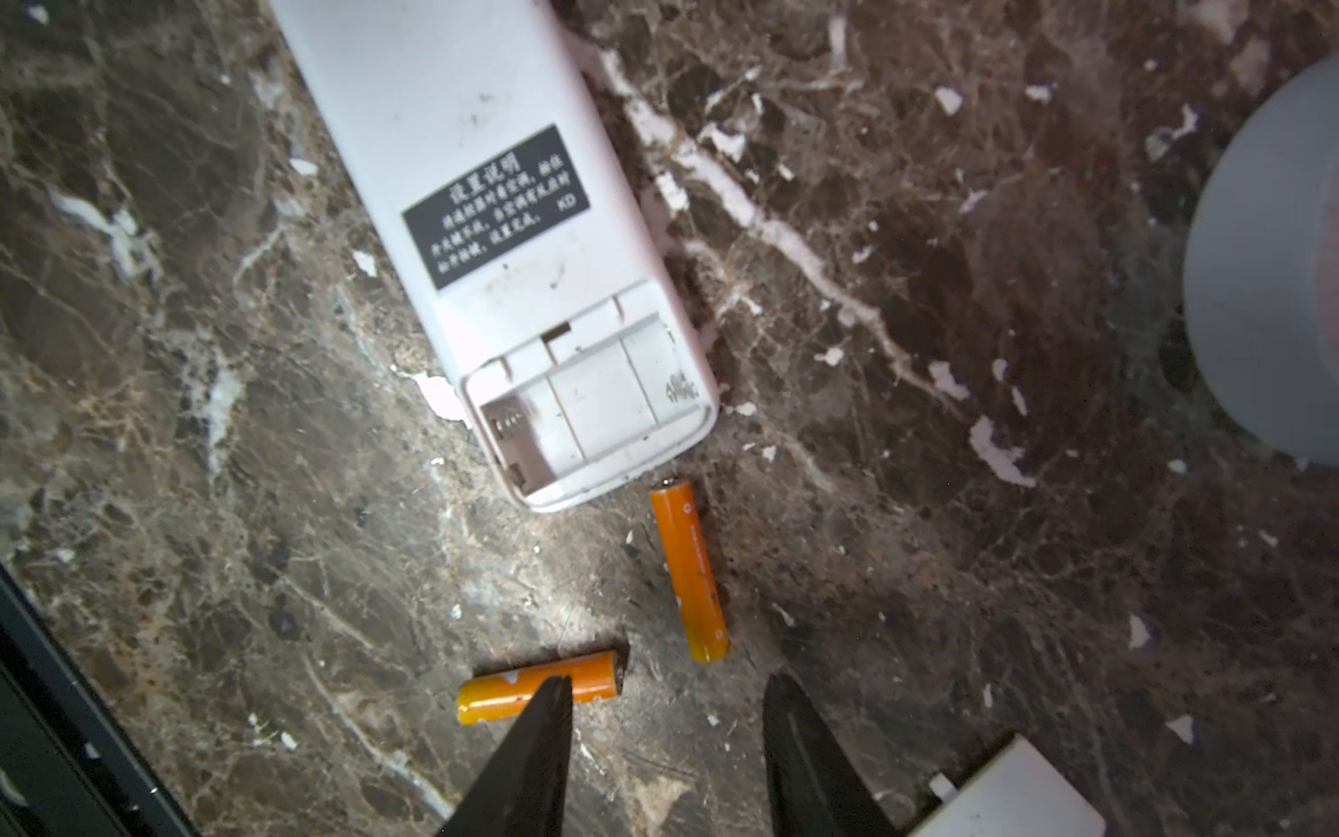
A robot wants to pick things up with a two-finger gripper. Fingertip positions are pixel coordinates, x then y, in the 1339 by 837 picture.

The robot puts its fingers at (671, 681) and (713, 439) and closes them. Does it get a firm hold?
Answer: No

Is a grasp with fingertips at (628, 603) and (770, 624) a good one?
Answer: Yes

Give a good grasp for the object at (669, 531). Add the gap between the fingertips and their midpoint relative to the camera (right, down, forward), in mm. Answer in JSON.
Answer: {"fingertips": [[630, 579], [752, 546]], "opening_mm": 33, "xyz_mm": [7, 31, 121]}

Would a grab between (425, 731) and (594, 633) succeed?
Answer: No

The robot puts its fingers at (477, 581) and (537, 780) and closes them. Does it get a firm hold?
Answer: Yes

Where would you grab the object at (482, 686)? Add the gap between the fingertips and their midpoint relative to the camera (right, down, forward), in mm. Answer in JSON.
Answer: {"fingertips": [[491, 626], [524, 738]], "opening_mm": 31, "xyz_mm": [-42, 63, 127]}

